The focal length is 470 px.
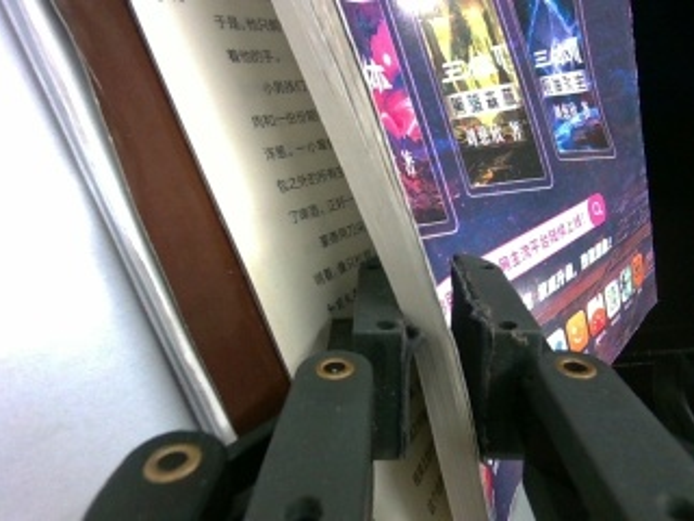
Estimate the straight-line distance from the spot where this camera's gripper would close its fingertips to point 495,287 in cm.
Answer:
2.3

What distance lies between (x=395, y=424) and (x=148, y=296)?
4.7 cm

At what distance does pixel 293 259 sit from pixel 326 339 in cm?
1.6

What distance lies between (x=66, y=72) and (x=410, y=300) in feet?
0.223

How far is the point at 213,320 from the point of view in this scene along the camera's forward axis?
7.3 centimetres

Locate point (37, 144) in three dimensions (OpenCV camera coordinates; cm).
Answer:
(-4.7, -1.8, 7.6)

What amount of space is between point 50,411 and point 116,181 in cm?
3.6

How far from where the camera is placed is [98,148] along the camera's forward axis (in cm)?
8.0

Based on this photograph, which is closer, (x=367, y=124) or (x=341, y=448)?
(x=341, y=448)

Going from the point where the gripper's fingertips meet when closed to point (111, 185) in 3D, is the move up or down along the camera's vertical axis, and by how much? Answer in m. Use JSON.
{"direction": "up", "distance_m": 0.020}

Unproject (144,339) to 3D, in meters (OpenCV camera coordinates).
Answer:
(-0.033, 0.013, 0.080)

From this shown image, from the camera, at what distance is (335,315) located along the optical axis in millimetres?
93

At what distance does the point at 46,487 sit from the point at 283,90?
0.074m

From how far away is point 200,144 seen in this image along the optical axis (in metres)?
0.076

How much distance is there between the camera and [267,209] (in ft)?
0.279

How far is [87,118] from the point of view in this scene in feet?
0.260

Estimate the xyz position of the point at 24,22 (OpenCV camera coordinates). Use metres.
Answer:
(-0.049, -0.036, 0.076)

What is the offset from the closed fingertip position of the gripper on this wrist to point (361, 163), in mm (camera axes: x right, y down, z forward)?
(-17, -25, -27)

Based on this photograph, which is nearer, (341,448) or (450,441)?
(341,448)

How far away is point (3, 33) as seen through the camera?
77 millimetres

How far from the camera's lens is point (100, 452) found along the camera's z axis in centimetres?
7.0

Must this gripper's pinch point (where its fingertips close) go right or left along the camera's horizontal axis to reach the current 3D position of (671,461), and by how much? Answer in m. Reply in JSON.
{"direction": "right", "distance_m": 0.018}

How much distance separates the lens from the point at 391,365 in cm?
7.9

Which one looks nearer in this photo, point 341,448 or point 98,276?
point 341,448
